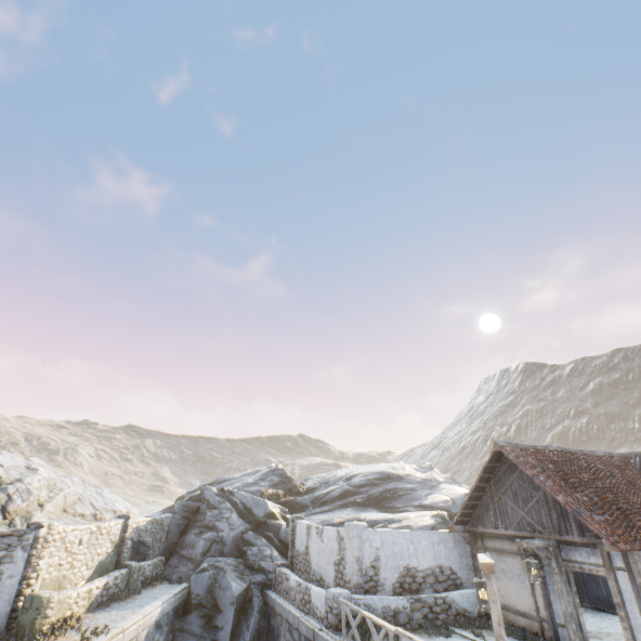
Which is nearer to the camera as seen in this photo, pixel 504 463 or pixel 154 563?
pixel 504 463

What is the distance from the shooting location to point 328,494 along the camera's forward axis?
90.4 ft

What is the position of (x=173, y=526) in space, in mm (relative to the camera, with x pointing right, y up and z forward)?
(-8908, -12554, 20401)

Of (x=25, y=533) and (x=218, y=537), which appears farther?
(x=218, y=537)

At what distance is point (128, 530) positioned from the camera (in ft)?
55.6

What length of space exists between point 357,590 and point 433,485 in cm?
1797

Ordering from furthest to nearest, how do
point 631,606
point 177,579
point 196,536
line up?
point 196,536 > point 177,579 > point 631,606

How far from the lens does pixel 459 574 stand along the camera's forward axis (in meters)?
13.5

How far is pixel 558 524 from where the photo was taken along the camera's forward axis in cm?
1093

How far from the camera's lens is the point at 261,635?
15.1 metres

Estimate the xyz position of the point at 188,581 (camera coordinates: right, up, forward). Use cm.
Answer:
(-668, -1329, 1698)

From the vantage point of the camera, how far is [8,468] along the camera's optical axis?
65.8ft

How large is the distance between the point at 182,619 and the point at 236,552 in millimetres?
3686

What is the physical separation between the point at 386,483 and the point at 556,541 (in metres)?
18.6

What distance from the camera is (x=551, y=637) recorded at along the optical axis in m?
10.7

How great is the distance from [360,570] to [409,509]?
13642 mm

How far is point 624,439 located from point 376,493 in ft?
261

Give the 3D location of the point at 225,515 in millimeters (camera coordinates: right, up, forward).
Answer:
(-5584, -11527, 19845)

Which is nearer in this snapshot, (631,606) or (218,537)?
(631,606)

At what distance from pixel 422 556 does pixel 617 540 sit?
6679mm

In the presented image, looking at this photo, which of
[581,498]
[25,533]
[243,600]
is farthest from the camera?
[243,600]

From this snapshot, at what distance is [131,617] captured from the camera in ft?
39.5

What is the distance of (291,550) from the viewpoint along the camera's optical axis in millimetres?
17323
